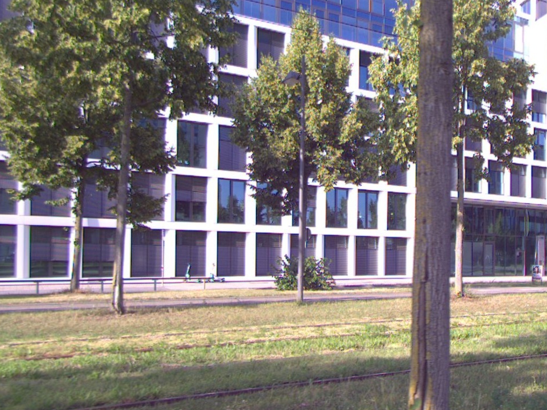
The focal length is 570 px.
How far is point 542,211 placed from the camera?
176 ft

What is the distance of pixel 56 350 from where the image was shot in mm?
8467

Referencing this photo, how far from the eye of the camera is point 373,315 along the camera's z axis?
41.0ft

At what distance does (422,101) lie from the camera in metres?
3.05

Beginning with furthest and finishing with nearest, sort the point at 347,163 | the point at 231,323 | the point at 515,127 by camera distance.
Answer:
1. the point at 347,163
2. the point at 515,127
3. the point at 231,323

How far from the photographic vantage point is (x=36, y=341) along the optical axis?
29.9 feet

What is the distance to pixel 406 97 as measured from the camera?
307 centimetres

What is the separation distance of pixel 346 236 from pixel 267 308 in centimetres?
2964

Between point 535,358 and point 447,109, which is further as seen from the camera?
point 535,358

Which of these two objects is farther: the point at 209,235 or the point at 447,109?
the point at 209,235

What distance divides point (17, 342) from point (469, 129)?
13.8 meters

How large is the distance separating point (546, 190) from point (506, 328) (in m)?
46.6

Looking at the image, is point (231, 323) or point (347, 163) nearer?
point (231, 323)

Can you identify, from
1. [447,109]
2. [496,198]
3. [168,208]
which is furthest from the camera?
[496,198]

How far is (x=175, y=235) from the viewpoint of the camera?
123 ft

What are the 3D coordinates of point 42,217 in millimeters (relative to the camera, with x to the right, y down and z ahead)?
(-12984, 790, 34481)

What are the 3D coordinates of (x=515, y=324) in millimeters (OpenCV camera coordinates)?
(4614, 2171, 10262)

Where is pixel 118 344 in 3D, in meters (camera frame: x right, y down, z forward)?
(-2.30, 2.02, 8.79)

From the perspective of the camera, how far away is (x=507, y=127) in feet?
56.4

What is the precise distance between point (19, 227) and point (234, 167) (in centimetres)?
1315

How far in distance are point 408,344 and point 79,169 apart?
18.4m

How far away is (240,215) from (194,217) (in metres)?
3.06

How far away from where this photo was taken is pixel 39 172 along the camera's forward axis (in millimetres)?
24441
